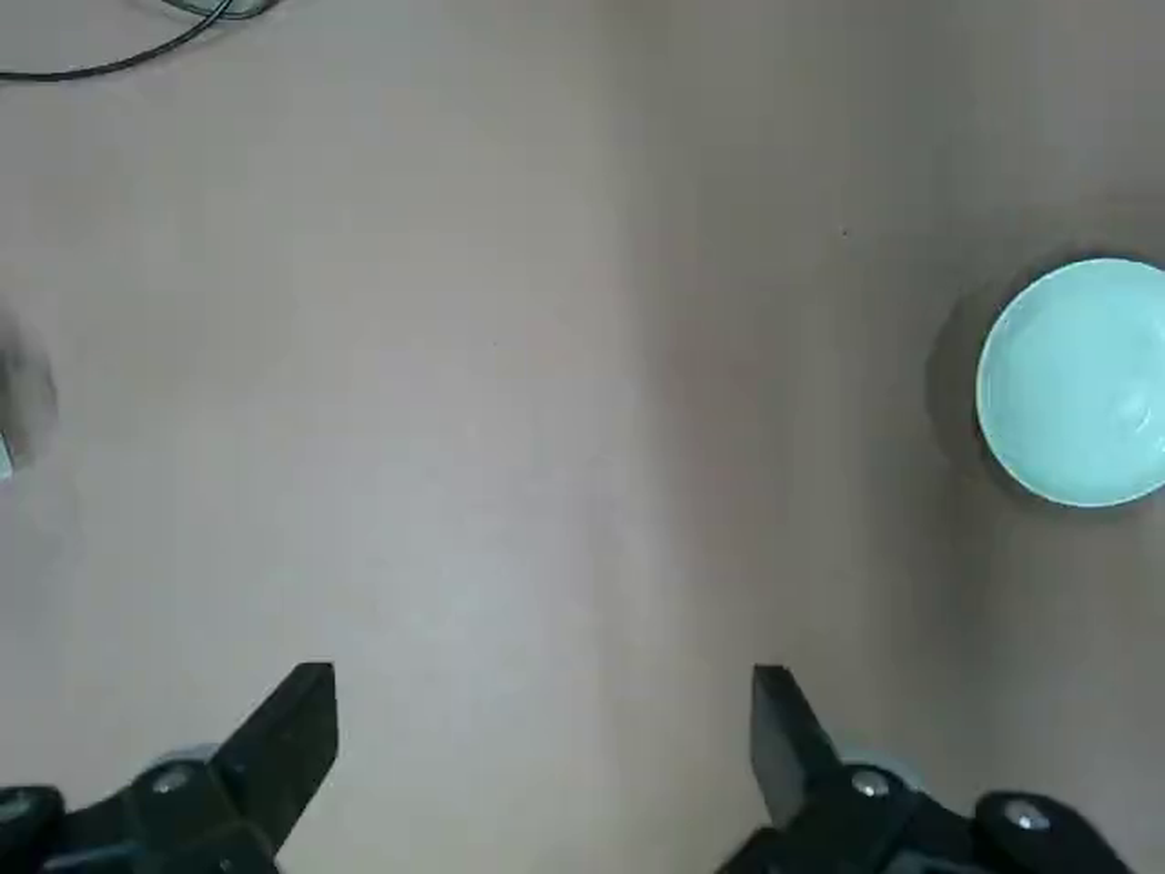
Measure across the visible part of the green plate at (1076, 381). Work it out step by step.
Physical span ~ 19.4 cm
Edge pixels: (1069, 264), (1069, 505)
Apparent span = 505 - 264 = 241 px
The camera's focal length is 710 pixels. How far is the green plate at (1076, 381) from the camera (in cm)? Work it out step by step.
Distance = focal length * physical span / apparent span = 710 * 19.4 / 241 = 57.2 cm
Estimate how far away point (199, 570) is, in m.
0.600
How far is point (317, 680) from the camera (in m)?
0.132
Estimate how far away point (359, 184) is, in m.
0.566
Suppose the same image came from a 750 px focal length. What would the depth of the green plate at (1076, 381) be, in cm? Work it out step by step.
Distance = focal length * physical span / apparent span = 750 * 19.4 / 241 = 60.4 cm
